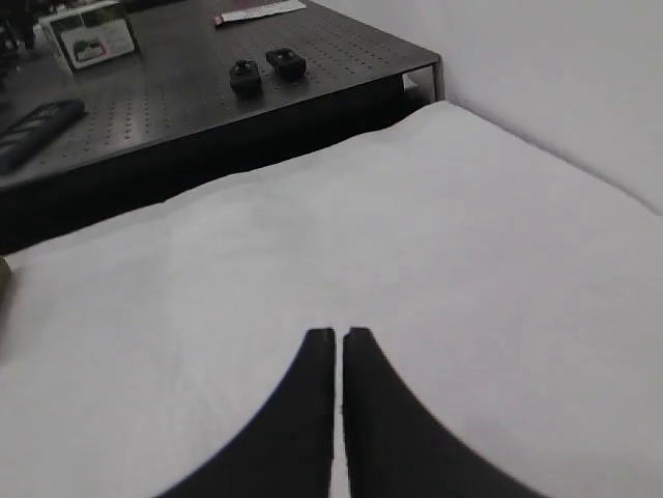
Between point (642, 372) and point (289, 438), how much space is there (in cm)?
29.3

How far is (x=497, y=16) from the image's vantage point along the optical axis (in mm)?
554

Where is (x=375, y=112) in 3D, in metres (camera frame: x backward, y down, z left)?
(-0.648, -0.146, -0.048)

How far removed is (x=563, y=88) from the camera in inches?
19.59

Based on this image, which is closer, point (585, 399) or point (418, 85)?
point (585, 399)

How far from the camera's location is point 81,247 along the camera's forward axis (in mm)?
557

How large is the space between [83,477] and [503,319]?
288 mm

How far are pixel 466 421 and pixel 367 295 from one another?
0.13 meters

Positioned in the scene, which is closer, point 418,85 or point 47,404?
point 47,404

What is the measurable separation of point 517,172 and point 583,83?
0.329ft

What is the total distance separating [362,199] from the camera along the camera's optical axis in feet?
1.75

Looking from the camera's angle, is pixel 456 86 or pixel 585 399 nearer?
pixel 585 399

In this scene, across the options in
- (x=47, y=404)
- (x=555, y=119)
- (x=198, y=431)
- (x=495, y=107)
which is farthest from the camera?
(x=495, y=107)

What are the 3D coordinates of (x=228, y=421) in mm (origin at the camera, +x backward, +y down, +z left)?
(-326, 124, 70)

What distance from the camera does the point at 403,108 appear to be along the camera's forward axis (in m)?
0.66

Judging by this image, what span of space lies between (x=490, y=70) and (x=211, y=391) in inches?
18.36

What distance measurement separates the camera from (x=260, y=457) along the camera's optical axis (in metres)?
0.07

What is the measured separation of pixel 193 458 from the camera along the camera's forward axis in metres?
0.31

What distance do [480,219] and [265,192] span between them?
249 millimetres

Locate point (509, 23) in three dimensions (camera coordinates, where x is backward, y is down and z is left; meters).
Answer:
(-0.540, -0.214, -0.180)

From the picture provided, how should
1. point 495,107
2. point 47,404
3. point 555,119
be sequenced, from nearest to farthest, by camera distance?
point 47,404 → point 555,119 → point 495,107

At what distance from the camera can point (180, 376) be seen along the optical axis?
1.207 ft

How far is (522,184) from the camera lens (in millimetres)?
501
